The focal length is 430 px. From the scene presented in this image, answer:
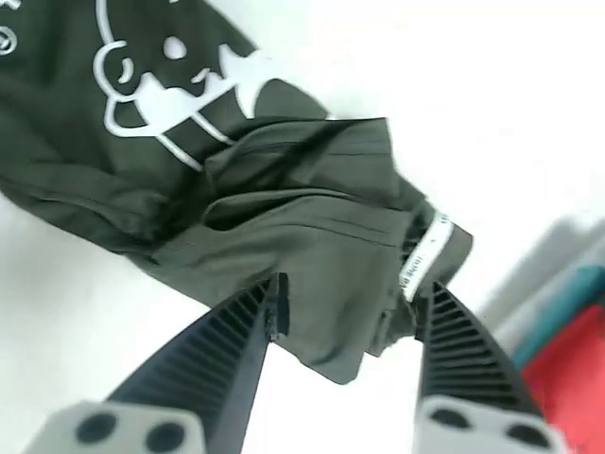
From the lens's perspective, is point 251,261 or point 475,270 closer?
point 251,261

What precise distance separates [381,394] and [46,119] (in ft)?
0.76

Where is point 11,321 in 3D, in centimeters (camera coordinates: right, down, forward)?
(-15.9, 4.9, 22.5)

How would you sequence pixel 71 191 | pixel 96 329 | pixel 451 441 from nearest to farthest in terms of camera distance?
pixel 451 441
pixel 71 191
pixel 96 329

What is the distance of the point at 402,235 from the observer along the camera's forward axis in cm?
20.9

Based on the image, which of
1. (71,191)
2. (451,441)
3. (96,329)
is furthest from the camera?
(96,329)

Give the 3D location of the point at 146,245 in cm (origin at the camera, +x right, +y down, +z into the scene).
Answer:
(-7.9, 0.9, 20.4)

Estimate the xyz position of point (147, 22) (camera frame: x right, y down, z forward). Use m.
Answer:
(-0.078, -0.098, 0.204)

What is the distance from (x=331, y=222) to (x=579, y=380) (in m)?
0.14

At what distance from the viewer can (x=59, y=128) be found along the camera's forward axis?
8.20 inches

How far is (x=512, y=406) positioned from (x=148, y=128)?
195 mm

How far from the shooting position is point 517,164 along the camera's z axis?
9.43 inches

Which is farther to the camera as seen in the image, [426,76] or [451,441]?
[426,76]

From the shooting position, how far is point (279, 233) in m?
0.20

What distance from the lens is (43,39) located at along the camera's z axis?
202mm

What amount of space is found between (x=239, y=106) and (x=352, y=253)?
0.09 m

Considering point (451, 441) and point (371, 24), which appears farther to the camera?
point (371, 24)

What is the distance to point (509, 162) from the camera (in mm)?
239

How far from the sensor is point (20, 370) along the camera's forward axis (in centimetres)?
23.0

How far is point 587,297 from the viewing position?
0.718 ft

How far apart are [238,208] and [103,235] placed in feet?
0.21

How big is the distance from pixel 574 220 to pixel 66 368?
297mm

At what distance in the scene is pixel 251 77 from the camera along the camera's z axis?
0.685 ft
